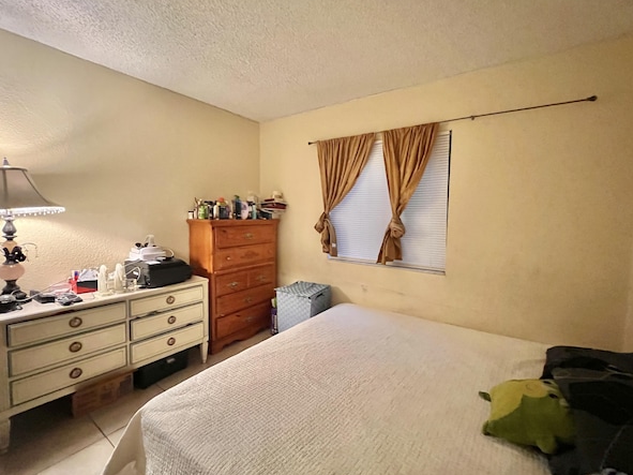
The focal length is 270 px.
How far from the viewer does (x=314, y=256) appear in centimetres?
302

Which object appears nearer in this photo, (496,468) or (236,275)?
(496,468)

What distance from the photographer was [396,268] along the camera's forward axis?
2506mm

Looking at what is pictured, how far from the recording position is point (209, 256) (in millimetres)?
2589

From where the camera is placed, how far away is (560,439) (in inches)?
35.8

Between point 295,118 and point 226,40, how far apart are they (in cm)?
136

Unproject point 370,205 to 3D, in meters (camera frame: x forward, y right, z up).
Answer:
(2.63, 0.52, 0.32)

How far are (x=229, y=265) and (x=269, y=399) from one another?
5.42 feet

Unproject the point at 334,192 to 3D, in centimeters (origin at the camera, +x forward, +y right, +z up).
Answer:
(274, 19, 46)

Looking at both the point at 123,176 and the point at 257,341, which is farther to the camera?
the point at 257,341

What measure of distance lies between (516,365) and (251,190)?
2.91 m

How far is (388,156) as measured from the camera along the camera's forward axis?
2.38m

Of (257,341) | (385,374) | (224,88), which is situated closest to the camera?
(385,374)

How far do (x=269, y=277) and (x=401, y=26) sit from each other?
2.54 m

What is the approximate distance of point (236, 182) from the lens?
10.3ft

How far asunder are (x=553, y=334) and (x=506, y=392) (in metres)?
1.14

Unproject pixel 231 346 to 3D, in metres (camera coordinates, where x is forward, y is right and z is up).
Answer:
(2.81, -0.85, -1.09)

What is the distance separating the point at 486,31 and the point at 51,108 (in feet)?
9.53

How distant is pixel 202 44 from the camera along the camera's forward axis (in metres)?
1.78

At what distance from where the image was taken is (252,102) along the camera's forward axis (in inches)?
107

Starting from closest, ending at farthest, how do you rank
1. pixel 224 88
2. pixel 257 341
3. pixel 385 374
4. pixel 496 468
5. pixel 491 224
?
pixel 496 468 → pixel 385 374 → pixel 491 224 → pixel 224 88 → pixel 257 341

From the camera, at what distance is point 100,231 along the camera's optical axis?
2.21 metres

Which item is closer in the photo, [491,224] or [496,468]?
[496,468]
